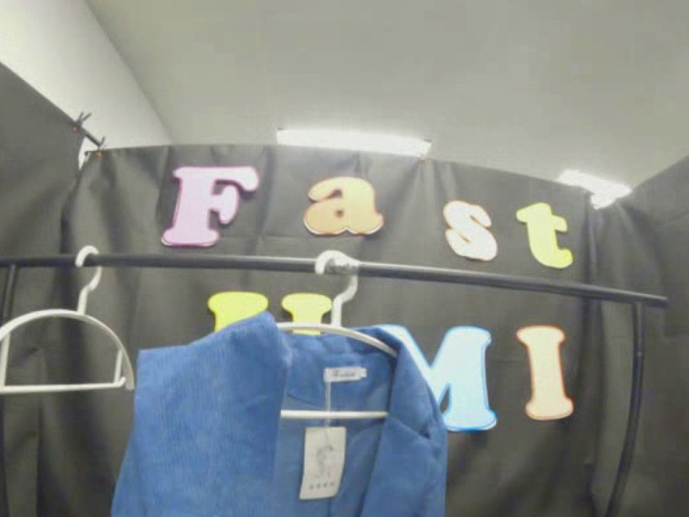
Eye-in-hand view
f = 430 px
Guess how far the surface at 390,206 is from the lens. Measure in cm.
Approximately 133.1cm

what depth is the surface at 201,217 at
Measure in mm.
Approximately 1243mm

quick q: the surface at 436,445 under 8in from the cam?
No

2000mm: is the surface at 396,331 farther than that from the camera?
No

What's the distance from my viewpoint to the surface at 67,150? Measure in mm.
Approximately 1190mm

